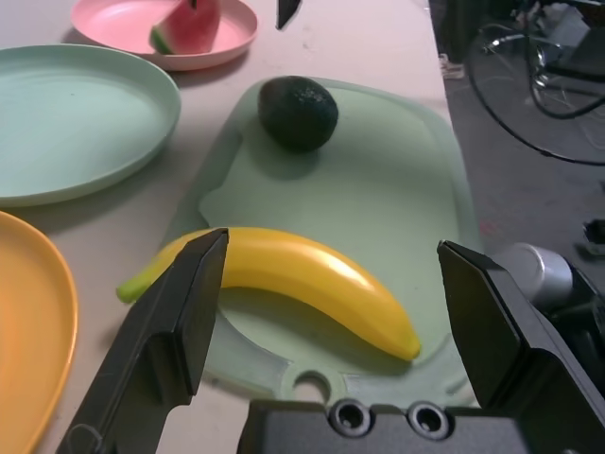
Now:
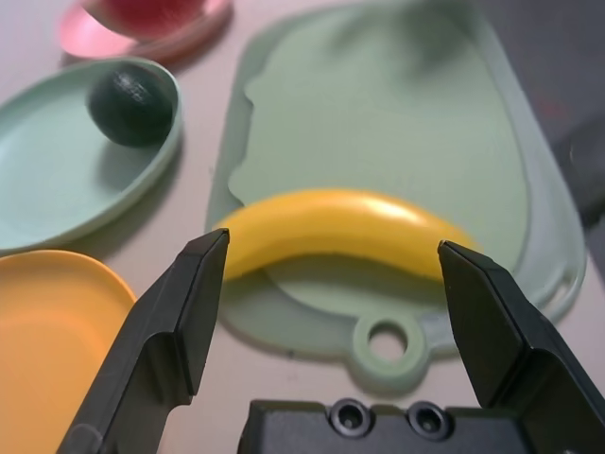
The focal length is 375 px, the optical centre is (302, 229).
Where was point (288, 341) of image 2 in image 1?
[217, 369]
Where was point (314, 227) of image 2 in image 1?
[274, 266]
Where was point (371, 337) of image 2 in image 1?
[296, 384]
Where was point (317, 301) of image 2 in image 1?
[255, 336]
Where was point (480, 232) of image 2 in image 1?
[415, 313]
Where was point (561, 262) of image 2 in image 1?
hidden
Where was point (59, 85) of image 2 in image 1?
[57, 57]
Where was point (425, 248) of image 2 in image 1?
[368, 313]
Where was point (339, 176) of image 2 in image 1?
[305, 228]
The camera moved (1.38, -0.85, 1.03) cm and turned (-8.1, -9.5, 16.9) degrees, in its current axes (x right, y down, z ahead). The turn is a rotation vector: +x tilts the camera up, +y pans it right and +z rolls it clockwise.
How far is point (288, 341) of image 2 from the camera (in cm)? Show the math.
Same point in image 1: (217, 369)
Lens distortion: small
Corrected for the turn = (217, 369) rotated by (8.1, 9.5, -16.9) degrees = (316, 319)
Disparity in x = 316 - 288 = 28 px
Pixels from centre = 316 - 302 = 14 px
Depth = (focal length × move right - pixels from centre × move ahead) / disparity = (375 × 1.38 - 14 × 1.03) / 28 = (517.5 - 14.42) / 28 = 503.08 / 28 = 18.0 cm
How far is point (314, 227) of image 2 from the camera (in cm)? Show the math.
Same point in image 1: (274, 266)
Lens distortion: small
Corrected for the turn = (274, 266) rotated by (8.1, 9.5, -16.9) degrees = (340, 211)
Disparity in x = 340 - 314 = 26 px
Pixels from centre = 340 - 302 = 38 px
Depth = (focal length × move right - pixels from centre × move ahead) / disparity = (375 × 1.38 - 38 × 1.03) / 26 = (517.5 - 39.14) / 26 = 478.36 / 26 = 18.4 cm
